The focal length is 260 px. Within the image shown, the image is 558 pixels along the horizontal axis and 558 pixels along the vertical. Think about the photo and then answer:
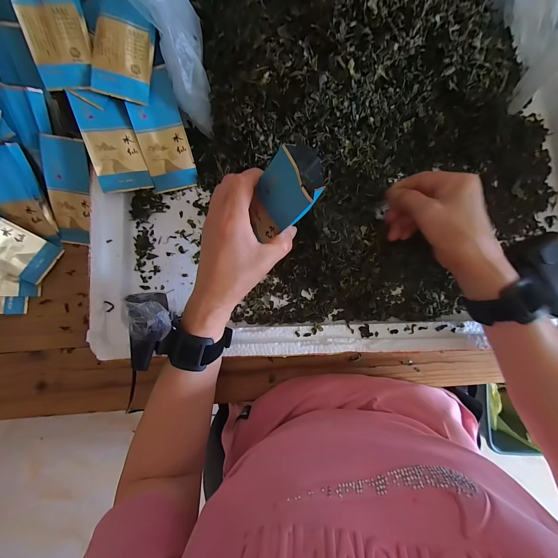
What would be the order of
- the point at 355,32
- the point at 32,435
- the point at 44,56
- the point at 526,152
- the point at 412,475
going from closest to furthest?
1. the point at 412,475
2. the point at 355,32
3. the point at 44,56
4. the point at 526,152
5. the point at 32,435

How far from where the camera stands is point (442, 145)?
1.060 ft

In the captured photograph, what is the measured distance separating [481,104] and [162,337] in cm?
42.8

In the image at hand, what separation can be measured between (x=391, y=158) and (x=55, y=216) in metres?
0.434

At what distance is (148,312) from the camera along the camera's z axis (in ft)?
0.771

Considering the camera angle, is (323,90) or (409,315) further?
(409,315)

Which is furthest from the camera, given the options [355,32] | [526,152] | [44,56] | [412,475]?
[526,152]

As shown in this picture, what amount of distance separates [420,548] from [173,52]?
17.14 inches

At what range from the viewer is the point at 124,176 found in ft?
1.010

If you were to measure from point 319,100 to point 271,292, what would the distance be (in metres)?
0.208

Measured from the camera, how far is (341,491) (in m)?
0.171

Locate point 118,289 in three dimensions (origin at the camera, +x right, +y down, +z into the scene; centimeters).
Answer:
(-18.8, 1.2, 30.4)

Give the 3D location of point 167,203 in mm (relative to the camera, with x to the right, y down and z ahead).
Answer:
(-143, -97, 334)

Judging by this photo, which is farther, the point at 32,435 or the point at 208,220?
the point at 32,435

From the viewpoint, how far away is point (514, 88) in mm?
295

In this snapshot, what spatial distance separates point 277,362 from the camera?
0.340 metres

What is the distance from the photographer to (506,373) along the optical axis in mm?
256

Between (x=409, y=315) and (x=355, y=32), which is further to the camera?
(x=409, y=315)

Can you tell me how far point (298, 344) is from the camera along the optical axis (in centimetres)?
29.2

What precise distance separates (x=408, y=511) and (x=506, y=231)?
330 mm

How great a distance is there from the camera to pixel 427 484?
6.77 inches

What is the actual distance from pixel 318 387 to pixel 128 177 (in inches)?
13.31

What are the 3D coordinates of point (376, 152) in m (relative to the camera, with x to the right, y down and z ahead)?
(0.117, -0.151, 0.311)
